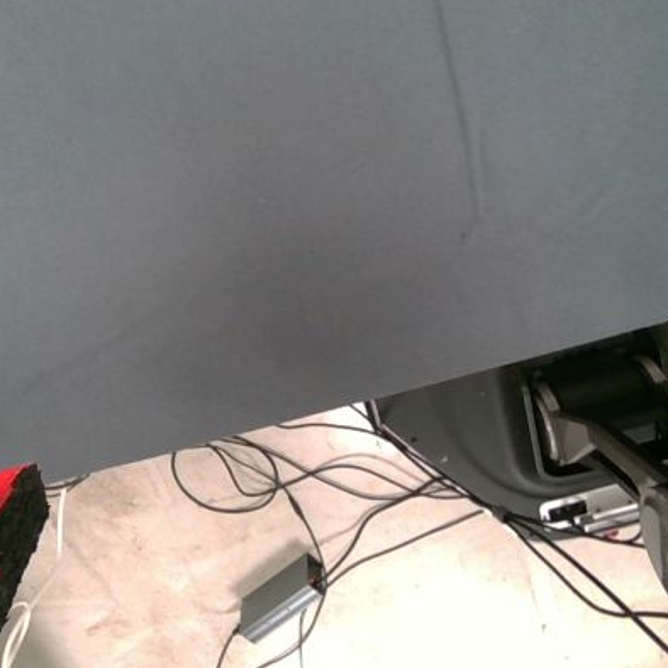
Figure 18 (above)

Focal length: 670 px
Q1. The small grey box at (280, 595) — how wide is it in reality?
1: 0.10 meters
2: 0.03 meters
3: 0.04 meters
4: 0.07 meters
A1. 1

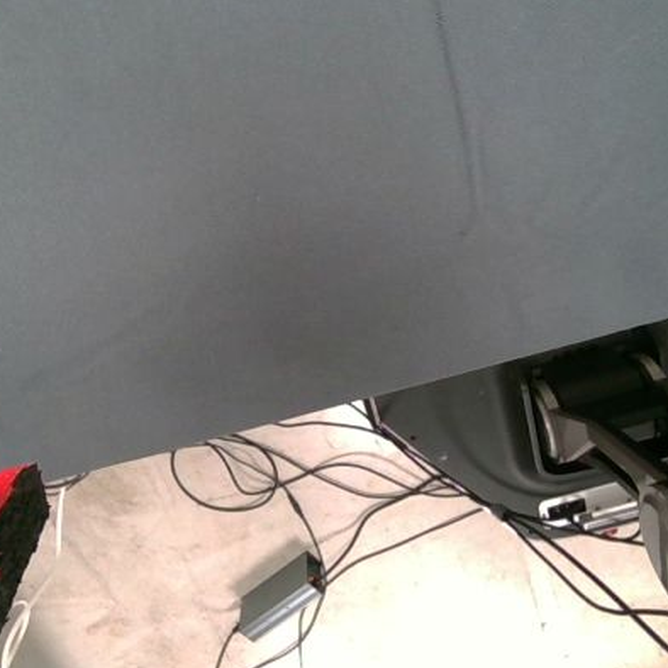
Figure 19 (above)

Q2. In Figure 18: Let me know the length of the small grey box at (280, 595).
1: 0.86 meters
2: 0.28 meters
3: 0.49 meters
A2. 2

